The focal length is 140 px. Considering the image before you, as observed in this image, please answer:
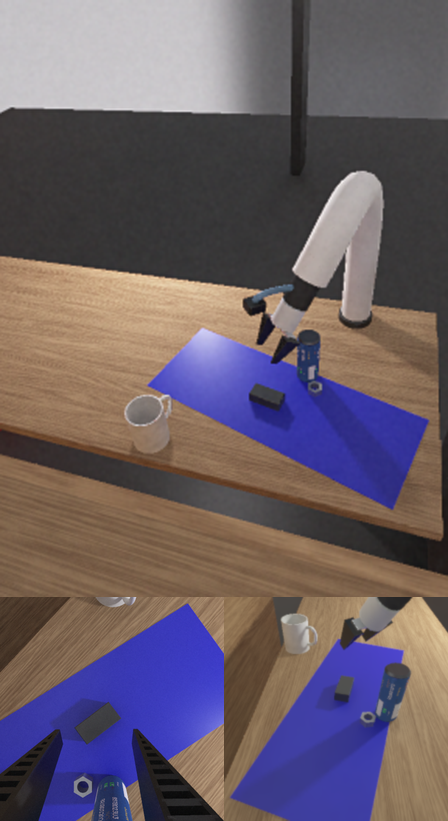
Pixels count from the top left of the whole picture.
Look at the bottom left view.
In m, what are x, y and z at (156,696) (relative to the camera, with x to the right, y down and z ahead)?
(0.088, -0.023, 0.270)

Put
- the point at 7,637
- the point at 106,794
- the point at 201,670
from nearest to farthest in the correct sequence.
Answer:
the point at 106,794 → the point at 201,670 → the point at 7,637

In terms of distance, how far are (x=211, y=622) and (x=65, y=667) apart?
1.023 ft

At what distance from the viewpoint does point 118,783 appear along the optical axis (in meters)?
0.228

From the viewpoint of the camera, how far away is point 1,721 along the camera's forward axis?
0.872ft

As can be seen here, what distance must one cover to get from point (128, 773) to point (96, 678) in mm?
194

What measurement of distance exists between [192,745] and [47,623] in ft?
1.250

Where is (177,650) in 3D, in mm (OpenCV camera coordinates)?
(133, -118, 276)

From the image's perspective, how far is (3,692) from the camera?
27.1 centimetres

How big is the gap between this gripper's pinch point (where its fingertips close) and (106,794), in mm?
123

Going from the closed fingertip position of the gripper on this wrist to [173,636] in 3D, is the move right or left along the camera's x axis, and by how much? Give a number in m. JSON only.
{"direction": "right", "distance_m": 0.138}

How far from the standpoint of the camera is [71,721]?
26.6 centimetres

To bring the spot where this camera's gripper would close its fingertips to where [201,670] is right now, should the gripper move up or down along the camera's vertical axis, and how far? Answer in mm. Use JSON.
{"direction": "up", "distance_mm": 102}

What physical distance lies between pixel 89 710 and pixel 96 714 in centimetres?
3.3

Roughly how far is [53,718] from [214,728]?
0.314 meters

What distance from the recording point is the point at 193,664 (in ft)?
0.900

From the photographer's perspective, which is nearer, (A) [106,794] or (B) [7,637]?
(A) [106,794]

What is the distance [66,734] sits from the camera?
0.265m

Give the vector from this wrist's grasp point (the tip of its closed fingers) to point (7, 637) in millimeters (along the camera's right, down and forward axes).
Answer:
(-405, -309, 417)

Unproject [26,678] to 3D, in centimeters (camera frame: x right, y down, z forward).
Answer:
(-17.2, -6.1, 27.3)

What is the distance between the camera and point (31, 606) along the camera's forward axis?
532 mm

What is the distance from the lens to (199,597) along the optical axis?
285mm

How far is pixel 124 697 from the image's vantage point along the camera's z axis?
270 mm

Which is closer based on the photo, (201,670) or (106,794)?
(106,794)

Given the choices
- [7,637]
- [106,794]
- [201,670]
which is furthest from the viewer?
[7,637]

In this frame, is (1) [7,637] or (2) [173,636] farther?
(1) [7,637]

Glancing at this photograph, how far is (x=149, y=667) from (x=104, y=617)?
0.459 feet
